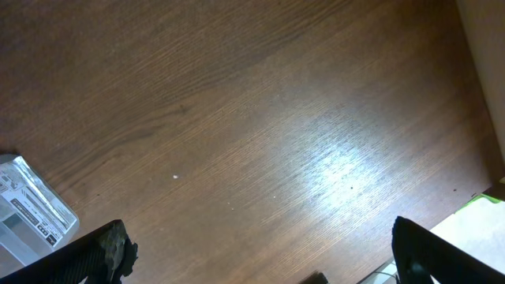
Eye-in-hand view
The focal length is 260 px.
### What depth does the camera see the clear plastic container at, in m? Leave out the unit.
0.237

